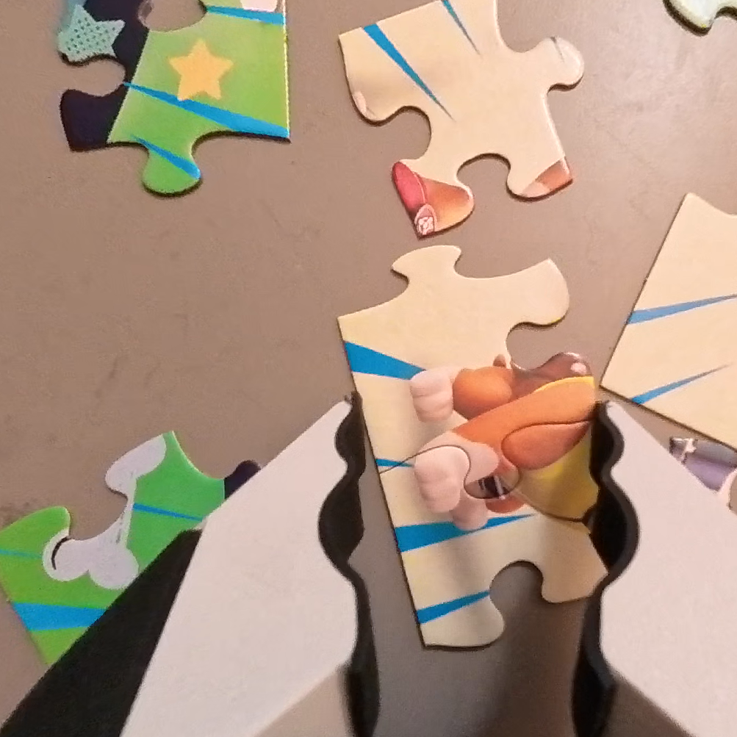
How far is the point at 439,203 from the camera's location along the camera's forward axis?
0.164m

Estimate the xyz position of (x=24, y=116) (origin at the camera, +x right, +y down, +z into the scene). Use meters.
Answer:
(-0.087, -0.064, 0.190)

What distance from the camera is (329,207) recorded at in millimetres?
171

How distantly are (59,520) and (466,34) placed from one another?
0.167m

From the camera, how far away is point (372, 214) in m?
0.169

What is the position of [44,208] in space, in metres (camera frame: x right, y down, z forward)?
(-0.082, -0.040, 0.185)

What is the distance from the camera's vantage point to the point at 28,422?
175 millimetres

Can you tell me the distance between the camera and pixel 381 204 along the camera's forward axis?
6.64 inches

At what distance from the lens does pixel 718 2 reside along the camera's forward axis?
0.520 ft

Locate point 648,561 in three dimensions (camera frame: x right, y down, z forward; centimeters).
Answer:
(4.1, 2.8, 7.6)

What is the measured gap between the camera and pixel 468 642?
14.3cm

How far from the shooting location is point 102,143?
0.607 feet

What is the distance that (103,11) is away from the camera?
191mm
